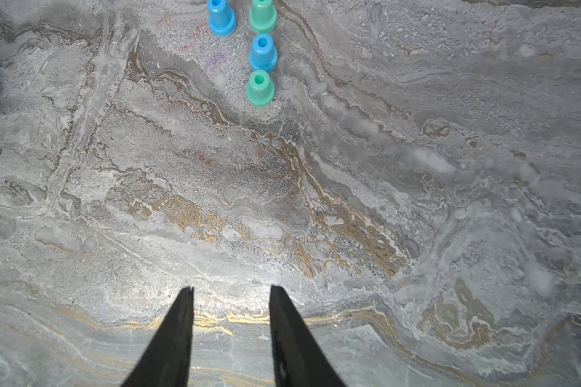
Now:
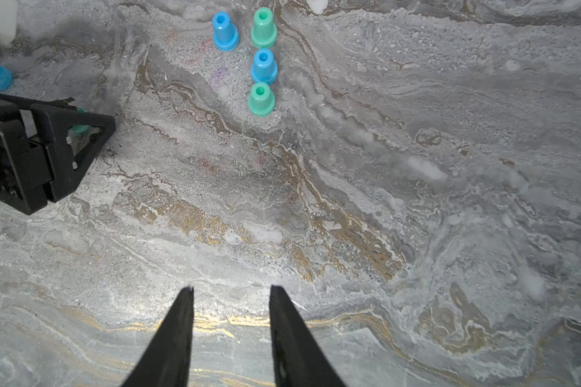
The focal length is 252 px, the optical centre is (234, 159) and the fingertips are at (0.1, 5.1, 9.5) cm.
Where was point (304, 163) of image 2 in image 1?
[305, 156]
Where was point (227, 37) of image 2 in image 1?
[223, 21]
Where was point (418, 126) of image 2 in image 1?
[425, 116]
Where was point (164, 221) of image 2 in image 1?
[159, 217]
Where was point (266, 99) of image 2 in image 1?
[265, 88]
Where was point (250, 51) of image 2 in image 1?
[248, 36]
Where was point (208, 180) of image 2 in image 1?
[205, 174]
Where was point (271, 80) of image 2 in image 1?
[270, 67]
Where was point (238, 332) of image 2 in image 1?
[236, 330]
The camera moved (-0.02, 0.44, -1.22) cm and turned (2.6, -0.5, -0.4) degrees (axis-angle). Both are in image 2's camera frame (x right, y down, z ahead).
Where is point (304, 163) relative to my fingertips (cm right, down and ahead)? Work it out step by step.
In image 1: (305, 156)
Lens distortion: small
Without the rotation = (305, 156) rotated by (-2.6, 0.5, 0.4) degrees = (307, 168)
Disparity in y = 168 - 163 = 5 px, too small to triangulate
Depth ~ 24.0 cm
Right of the camera = (x - centre x) * depth / focal length = (304 - 234) * 24.0 / 252 = 6.7 cm
Down from the camera = (y - centre y) * depth / focal length = (163 - 159) * 24.0 / 252 = 0.4 cm
Offset = (right, down, depth) - fingertips = (6.7, 0.4, 24.0) - (0.1, 5.1, 9.5) = (6.6, -4.7, 14.5) cm
If I closed now, would that point be between the fingertips? no
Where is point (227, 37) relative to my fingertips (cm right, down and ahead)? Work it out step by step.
In image 1: (223, 21)
Lens distortion: small
Without the rotation = (223, 21) rotated by (-2.6, 0.5, 0.4) degrees = (226, 35)
Disparity in y = 35 - 37 = -2 px, too small to triangulate
Depth ~ 24.5 cm
Right of the camera ~ -0.6 cm
Down from the camera ~ -11.0 cm
Offset = (right, down, depth) - fingertips = (-0.6, -11.0, 24.5) - (0.1, 5.1, 9.5) = (-0.7, -16.1, 15.0) cm
If I closed now, would that point be between the fingertips? no
